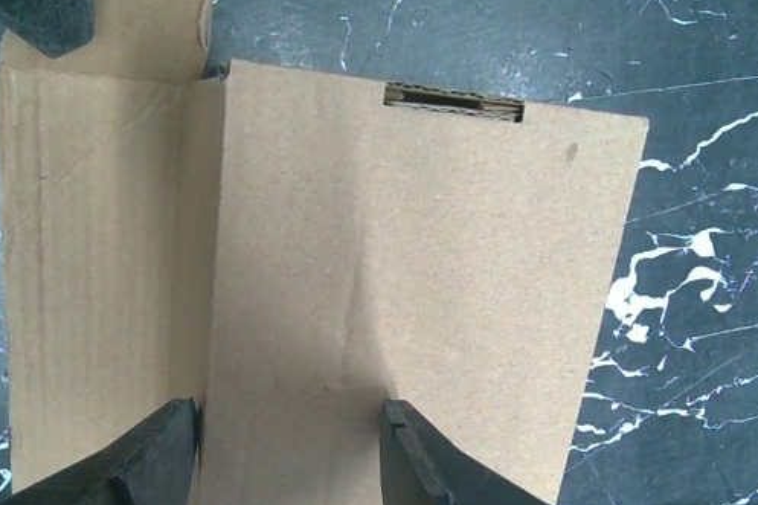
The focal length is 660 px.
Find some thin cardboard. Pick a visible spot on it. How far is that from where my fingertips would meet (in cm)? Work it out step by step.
Where the fingertips would meet: pixel (283, 413), depth ≈ 14.9 cm
Thin cardboard: pixel (395, 229), depth ≈ 13.7 cm
Forward = object depth - fingertip depth = 13.7 - 14.9 = -1.2 cm
Right of the fingertips ≈ 2.4 cm
Down from the fingertips ≈ -3.9 cm
Total distance = √(forward² + right² + down²) = √((-1.2)² + 2.4² + (-3.9)²) = 4.7 cm
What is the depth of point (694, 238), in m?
0.208
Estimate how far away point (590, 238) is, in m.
0.145
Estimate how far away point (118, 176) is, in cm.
17.1
